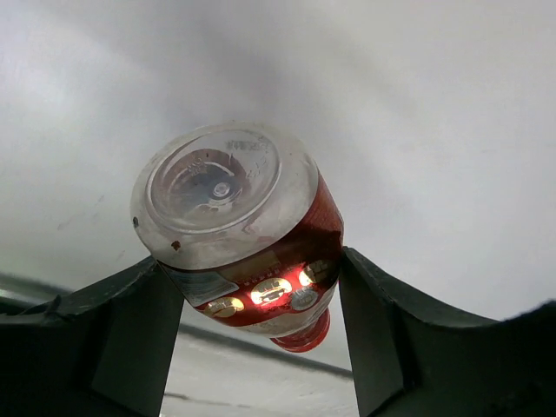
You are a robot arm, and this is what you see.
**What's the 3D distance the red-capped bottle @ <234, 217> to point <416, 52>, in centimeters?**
17.2 cm

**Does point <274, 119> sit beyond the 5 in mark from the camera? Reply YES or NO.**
YES

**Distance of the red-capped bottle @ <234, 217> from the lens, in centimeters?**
10.6 cm

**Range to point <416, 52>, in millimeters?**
207 mm

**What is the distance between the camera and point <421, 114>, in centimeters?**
23.3 cm

